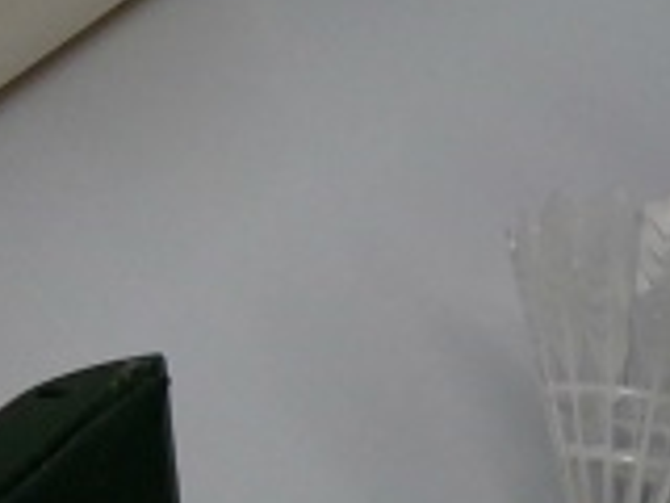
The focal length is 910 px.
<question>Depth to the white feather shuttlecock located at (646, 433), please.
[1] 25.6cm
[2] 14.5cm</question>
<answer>[2] 14.5cm</answer>
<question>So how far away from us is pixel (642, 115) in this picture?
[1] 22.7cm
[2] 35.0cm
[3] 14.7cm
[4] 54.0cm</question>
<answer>[1] 22.7cm</answer>
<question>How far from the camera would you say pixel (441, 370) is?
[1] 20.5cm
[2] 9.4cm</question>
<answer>[1] 20.5cm</answer>
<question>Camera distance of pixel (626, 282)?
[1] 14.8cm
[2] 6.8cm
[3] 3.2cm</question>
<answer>[1] 14.8cm</answer>
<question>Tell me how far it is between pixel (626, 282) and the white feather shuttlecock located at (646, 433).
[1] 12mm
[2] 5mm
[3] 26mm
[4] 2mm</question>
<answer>[3] 26mm</answer>
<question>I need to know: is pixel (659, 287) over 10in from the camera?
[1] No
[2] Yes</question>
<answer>[1] No</answer>
